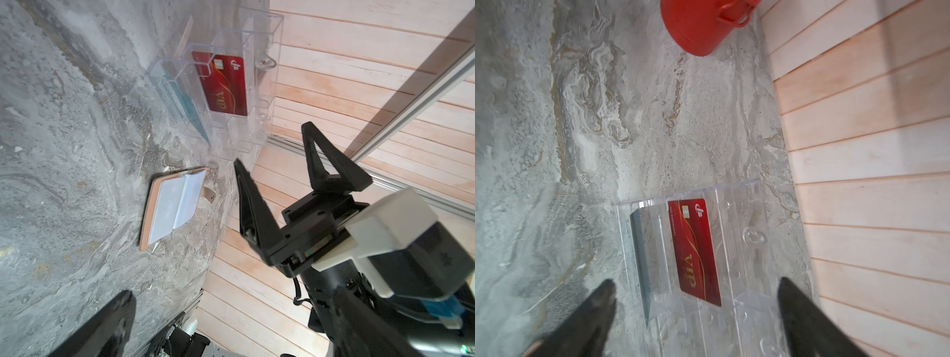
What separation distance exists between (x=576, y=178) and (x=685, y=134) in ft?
0.424

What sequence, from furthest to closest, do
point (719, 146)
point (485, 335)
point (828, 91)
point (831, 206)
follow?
1. point (831, 206)
2. point (828, 91)
3. point (719, 146)
4. point (485, 335)

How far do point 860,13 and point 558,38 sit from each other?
39.6cm

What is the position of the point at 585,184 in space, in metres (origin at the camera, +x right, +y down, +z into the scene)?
(-0.120, 0.005, 0.181)

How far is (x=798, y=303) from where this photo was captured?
8.1 cm

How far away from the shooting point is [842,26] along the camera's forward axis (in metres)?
0.324

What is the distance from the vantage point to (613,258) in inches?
7.47

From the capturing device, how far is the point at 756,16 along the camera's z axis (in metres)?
0.368

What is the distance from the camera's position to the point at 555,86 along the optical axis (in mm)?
173

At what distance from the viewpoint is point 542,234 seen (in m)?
0.158

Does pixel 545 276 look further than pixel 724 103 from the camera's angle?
No

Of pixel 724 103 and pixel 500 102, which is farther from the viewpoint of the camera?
pixel 724 103

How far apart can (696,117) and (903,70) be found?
0.946 ft

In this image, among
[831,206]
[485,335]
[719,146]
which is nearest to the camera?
[485,335]

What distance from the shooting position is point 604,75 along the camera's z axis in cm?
19.9

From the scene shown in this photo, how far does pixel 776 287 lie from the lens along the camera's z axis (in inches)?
12.94

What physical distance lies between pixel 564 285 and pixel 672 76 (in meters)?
0.234

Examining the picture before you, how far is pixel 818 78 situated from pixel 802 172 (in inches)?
6.36

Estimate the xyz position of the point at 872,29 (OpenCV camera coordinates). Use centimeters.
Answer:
(22.7, -19.9, 30.3)

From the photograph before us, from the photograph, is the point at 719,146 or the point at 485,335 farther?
the point at 719,146

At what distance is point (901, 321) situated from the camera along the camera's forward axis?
1.187 feet

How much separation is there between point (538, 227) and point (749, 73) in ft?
1.120

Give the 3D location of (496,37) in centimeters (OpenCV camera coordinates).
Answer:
(-17.8, -10.8, 15.1)
